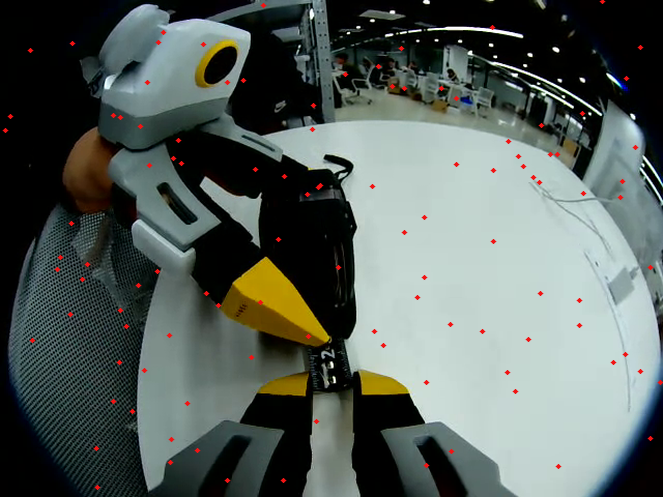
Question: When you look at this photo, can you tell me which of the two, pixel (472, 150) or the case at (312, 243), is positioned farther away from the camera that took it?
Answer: pixel (472, 150)

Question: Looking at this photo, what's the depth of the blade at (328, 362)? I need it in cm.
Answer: 11.0 cm

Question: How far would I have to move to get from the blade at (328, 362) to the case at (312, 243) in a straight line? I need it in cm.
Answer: 6.4 cm

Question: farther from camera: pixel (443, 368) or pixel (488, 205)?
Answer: pixel (488, 205)

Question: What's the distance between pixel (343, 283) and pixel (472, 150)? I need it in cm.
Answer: 42.2 cm

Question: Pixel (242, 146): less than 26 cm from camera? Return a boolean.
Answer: true

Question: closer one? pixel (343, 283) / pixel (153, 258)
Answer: pixel (153, 258)

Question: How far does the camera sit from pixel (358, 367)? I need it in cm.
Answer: 12.8 cm

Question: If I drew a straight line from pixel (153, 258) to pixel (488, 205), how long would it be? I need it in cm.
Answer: 31.8 cm

